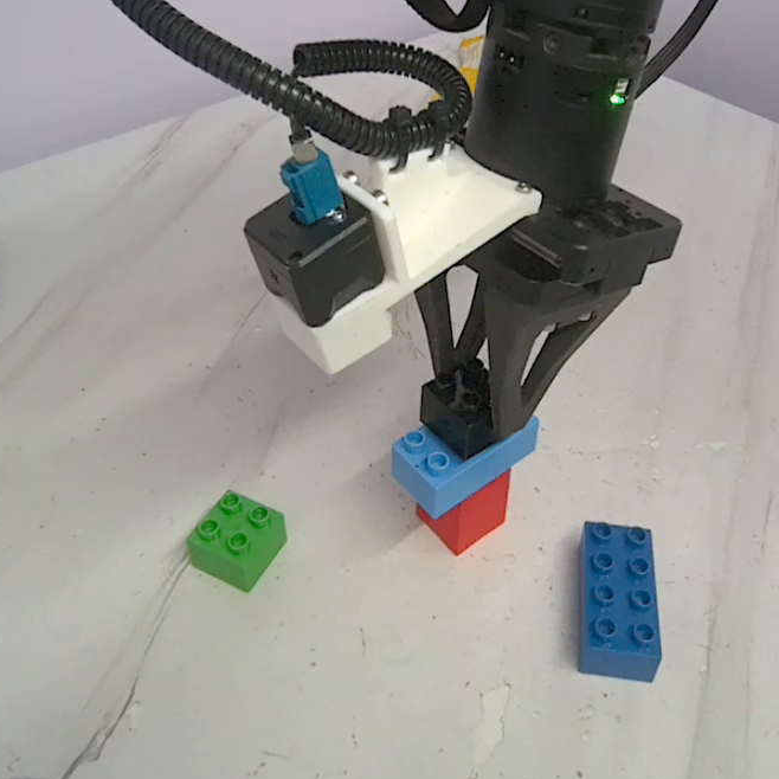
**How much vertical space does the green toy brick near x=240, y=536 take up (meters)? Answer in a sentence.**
I'd say 0.020 metres.

